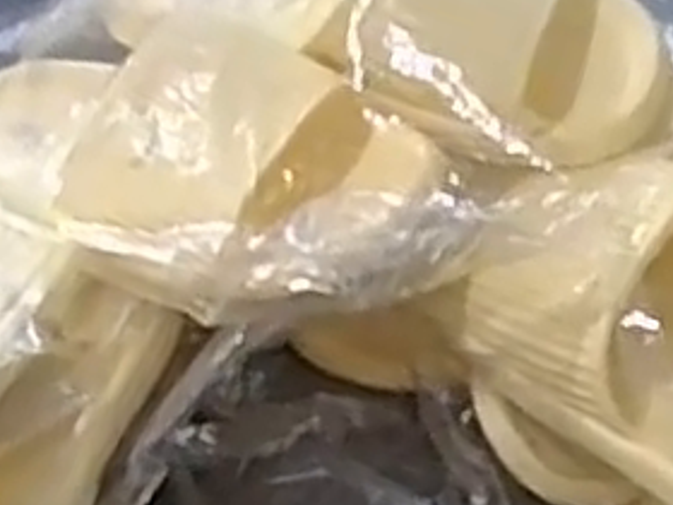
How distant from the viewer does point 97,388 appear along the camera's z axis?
56.7 cm

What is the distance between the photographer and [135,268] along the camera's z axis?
55.6 cm

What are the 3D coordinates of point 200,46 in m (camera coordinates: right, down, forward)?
(-0.051, -0.078, 0.578)

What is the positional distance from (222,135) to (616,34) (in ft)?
0.59

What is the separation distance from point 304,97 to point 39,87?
0.514 feet

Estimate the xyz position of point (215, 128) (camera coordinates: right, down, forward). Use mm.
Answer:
(-45, -46, 572)

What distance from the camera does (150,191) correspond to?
1.896 ft

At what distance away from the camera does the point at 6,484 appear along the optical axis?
518 mm

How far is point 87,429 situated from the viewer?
548mm

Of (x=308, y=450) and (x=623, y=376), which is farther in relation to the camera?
(x=308, y=450)

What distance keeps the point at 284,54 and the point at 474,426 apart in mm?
161

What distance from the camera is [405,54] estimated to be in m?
0.57

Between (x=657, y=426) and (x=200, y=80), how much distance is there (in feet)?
0.70

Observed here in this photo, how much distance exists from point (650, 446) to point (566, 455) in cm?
6.2

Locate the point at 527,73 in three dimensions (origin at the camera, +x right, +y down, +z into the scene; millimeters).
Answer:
(74, -69, 588)

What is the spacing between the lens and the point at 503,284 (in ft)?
1.87

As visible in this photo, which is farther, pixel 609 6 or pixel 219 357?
pixel 609 6

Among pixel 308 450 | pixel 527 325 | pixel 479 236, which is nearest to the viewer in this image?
pixel 479 236

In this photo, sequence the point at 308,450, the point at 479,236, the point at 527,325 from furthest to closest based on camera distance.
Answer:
the point at 308,450
the point at 527,325
the point at 479,236

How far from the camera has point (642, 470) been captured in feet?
1.79

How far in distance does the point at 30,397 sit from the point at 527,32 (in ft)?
0.77

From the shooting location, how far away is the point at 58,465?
0.53m

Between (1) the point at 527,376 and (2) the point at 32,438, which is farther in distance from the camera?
(1) the point at 527,376
